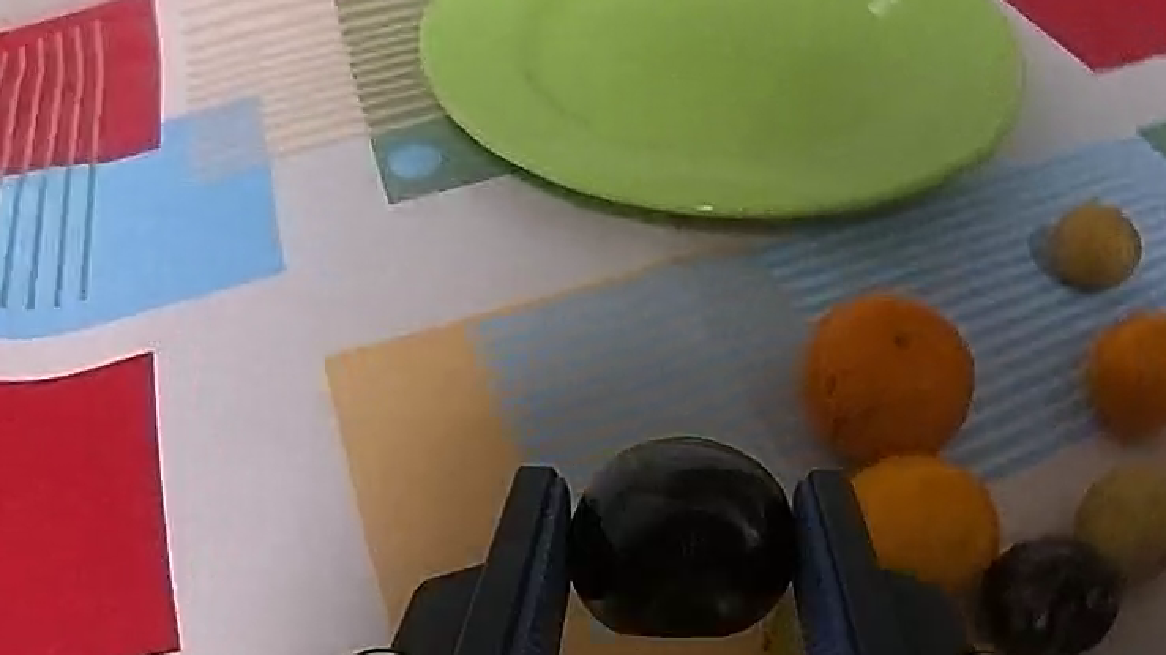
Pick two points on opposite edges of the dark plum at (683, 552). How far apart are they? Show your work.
Physical span ≈ 2.6 cm
Edges: (683, 436), (683, 640)
Span in the image = 640 - 436 = 204 px
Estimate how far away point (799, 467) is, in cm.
23.1
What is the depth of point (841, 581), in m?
0.094
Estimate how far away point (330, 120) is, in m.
0.328
